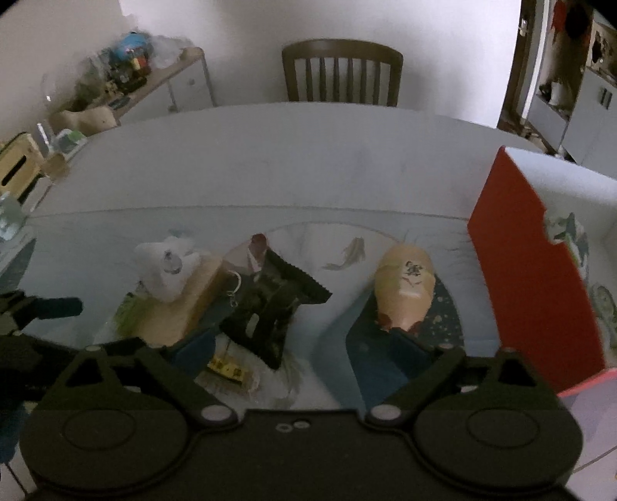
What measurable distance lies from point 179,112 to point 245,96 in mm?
352

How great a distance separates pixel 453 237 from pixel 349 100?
38.72 inches

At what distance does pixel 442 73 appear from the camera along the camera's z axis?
0.872 m

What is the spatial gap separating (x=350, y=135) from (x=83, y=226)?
17.17 inches

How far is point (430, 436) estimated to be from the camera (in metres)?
0.046

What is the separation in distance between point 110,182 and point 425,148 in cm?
52.5

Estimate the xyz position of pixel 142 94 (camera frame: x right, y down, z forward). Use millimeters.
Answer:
(-481, -507, 651)

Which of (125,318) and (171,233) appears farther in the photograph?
(171,233)

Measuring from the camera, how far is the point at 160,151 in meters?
0.438

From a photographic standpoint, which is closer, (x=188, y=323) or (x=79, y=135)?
(x=188, y=323)

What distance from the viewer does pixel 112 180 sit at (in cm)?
40.6

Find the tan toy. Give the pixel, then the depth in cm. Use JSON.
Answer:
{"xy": [405, 289], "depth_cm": 19.6}

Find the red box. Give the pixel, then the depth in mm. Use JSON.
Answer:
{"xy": [532, 270], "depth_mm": 168}

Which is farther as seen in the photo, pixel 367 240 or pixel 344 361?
pixel 367 240

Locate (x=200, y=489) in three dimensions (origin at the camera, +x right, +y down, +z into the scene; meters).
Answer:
(-0.017, 0.037, 0.034)

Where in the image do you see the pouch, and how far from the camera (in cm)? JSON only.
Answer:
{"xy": [270, 308], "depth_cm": 19.7}

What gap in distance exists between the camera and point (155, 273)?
0.202m

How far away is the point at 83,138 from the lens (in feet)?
1.756

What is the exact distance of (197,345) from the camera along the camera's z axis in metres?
0.110

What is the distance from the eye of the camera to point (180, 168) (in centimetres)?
39.5
